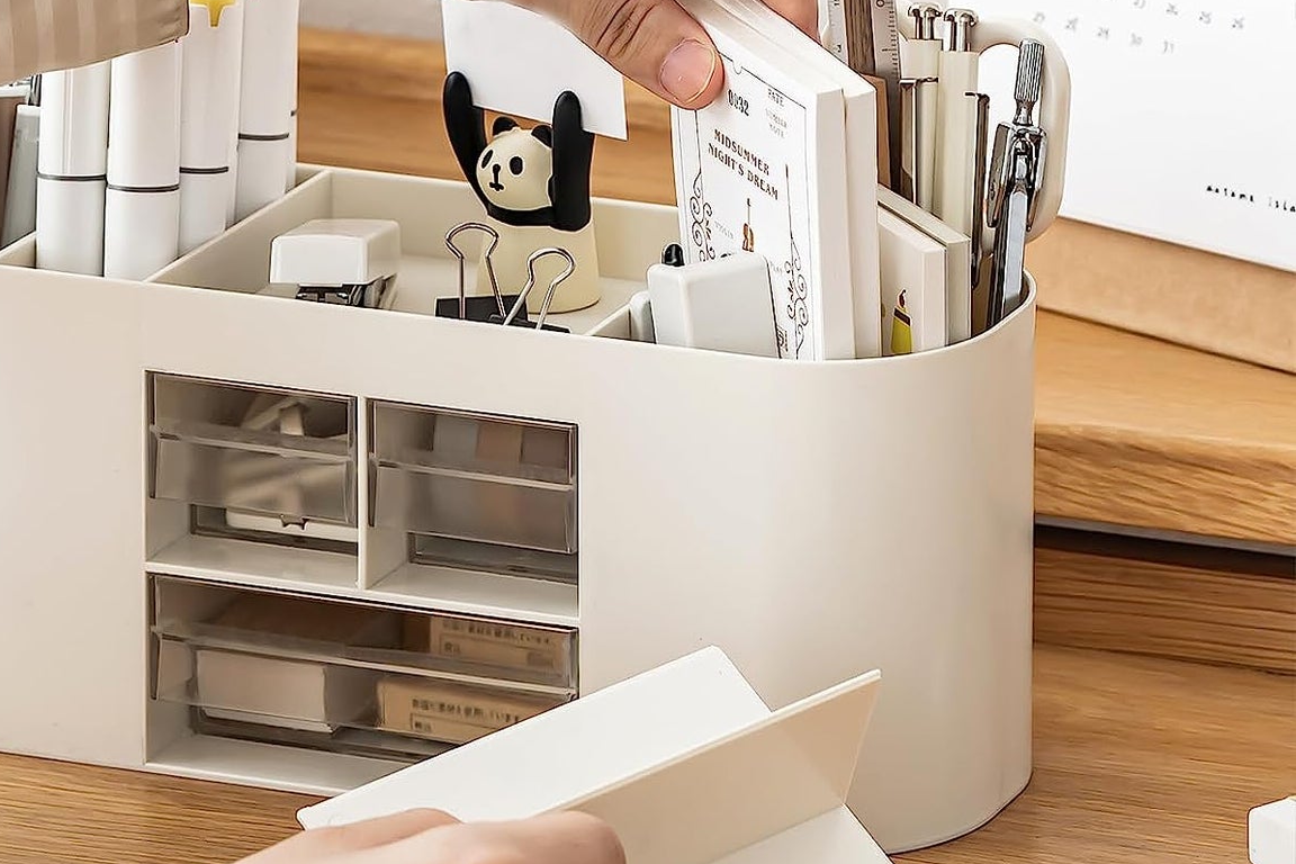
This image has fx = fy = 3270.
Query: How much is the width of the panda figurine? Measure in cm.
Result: About 3.1 cm
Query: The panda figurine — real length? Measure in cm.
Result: About 6.5 cm
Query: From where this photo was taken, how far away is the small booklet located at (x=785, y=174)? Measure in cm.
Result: About 69.4 cm
